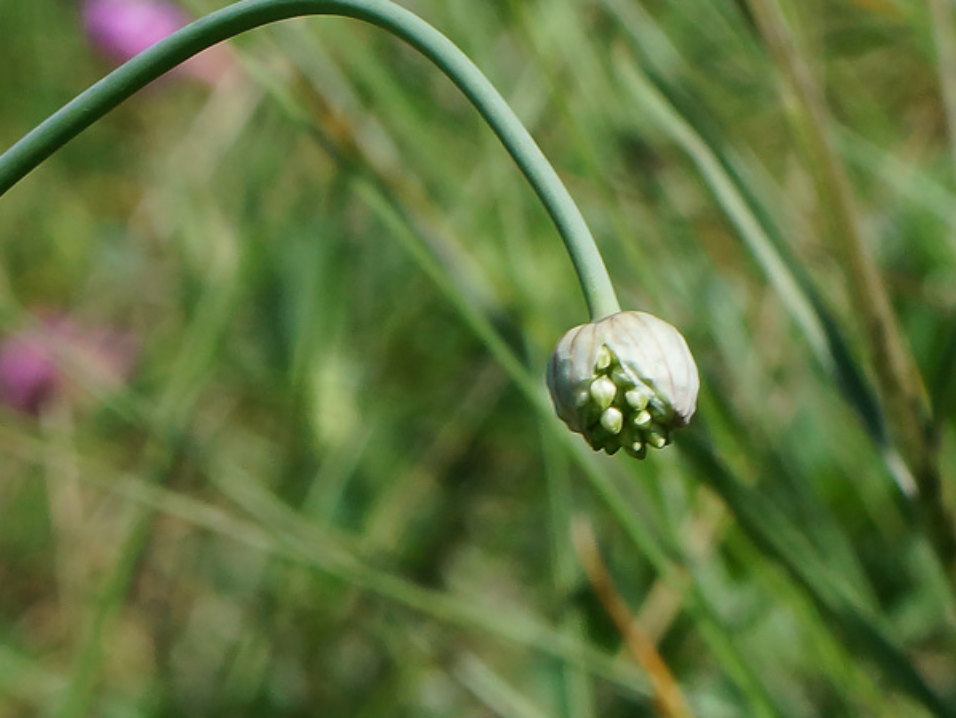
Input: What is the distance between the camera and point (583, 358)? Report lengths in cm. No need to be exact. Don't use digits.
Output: Twenty-nine centimetres.
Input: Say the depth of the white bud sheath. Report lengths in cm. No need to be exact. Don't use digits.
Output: Twenty-nine centimetres.
